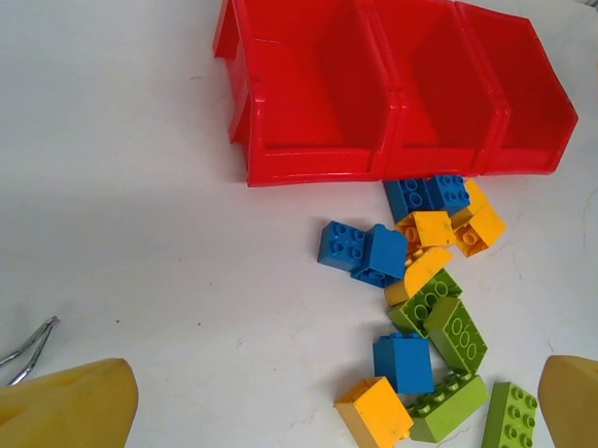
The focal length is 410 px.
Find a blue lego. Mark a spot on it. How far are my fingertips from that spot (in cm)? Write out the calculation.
Where the fingertips would meet: at (336, 378), depth ≈ 9.4 cm
Blue lego: at (401, 356), depth ≈ 29.4 cm
Ahead = object depth − fingertip depth = 29.4 − 9.4 = 20.0 cm
Right of the fingertips ≈ 5.1 cm
Down from the fingertips ≈ 5.9 cm
Distance = √(ahead² + right² + down²) = √(20.0² + 5.1² + 5.9²) = 21.5 cm
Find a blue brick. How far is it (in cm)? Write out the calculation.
Position in the image: (381, 269)
Edges: (364, 250), (403, 264)
Span in the image = √((403 − 364)² + (264 − 250)²) = 41 px
Physical span ≈ 3.4 cm
Distance from the camera = focal length × physical span / span in the image = 410 × 3.4 / 41 = 34.0 cm
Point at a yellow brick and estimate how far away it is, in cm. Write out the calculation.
Position in the image: (372, 409)
Edges: (356, 385), (394, 447)
Span in the image = √((394 − 356)² + (447 − 385)²) = 73 px
Physical span ≈ 4.8 cm
Distance from the camera = focal length × physical span / span in the image = 410 × 4.8 / 73 = 27.0 cm
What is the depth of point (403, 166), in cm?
35.6
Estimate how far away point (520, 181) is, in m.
0.48
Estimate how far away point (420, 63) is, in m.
0.46
